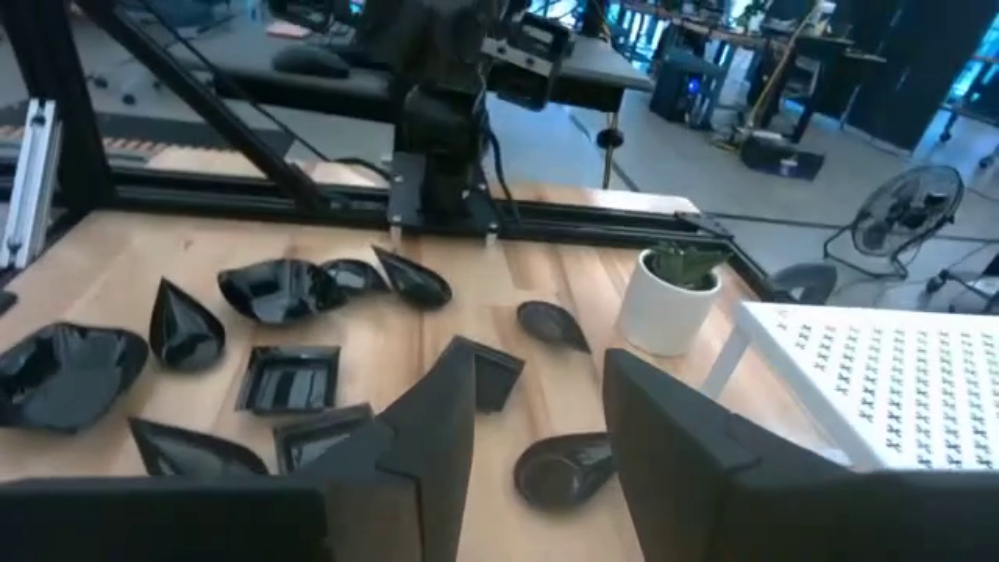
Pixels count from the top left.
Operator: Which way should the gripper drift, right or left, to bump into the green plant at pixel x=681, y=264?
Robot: Right.
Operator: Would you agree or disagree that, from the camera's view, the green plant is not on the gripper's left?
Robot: Agree.
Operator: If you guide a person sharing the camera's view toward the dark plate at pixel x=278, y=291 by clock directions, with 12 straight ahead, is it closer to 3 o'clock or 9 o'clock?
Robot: 9 o'clock.
